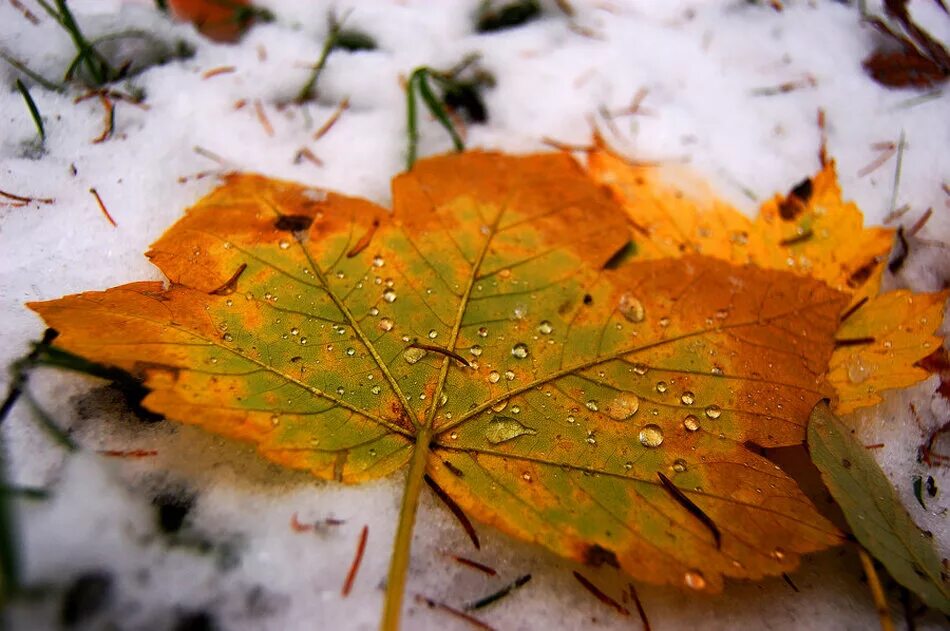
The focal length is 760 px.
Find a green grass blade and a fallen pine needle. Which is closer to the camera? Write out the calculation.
Green grass blade: pixel (32, 109), depth ≈ 17.5 cm
Fallen pine needle: pixel (455, 511), depth ≈ 13.7 cm
Compare the depths: 13.7 < 17.5
Answer: fallen pine needle
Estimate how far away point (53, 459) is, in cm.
13.1
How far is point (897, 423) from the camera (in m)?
0.159
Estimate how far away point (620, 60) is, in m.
0.229
